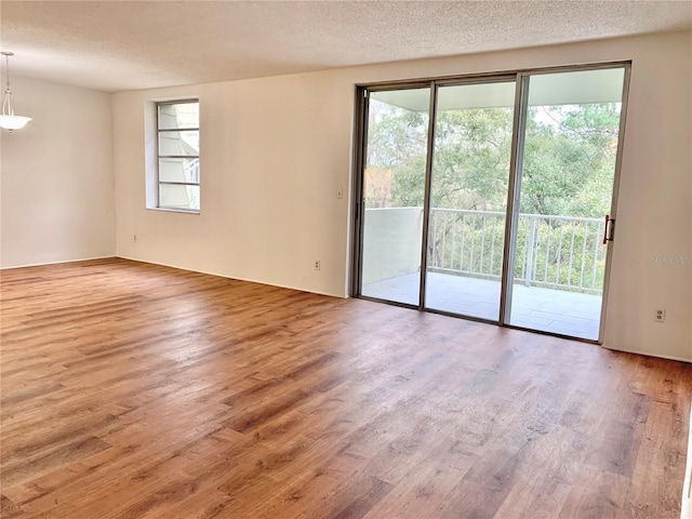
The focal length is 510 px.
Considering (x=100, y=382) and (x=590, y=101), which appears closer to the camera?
(x=100, y=382)

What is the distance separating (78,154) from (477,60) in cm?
555

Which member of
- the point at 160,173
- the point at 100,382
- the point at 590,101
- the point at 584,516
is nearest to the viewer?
the point at 584,516

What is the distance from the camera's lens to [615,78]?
4086 mm

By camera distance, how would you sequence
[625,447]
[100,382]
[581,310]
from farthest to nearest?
1. [581,310]
2. [100,382]
3. [625,447]

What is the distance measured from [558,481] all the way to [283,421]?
1313 mm

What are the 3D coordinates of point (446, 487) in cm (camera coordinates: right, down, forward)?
(41, 94, 210)

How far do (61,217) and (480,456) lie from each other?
6.66 m

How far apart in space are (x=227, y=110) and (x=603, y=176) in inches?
166

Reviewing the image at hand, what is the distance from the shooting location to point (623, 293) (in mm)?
3973

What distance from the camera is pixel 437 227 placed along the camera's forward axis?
16.3 feet

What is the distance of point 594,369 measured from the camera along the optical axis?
3535 mm

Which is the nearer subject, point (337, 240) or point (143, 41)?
point (143, 41)

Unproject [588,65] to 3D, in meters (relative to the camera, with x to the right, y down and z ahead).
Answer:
(1.91, -1.53, 4.00)

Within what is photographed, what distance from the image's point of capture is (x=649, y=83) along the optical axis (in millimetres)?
3736

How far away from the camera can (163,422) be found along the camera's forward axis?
2.57 m

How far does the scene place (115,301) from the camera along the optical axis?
5.03 meters

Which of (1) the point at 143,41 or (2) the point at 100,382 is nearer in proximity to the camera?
(2) the point at 100,382

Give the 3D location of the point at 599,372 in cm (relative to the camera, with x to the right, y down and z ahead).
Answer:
(174, 77, 348)

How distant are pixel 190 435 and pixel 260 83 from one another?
4448 mm

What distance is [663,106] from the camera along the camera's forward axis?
371 cm

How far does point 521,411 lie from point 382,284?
2754 mm

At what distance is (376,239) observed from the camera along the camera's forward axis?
545cm
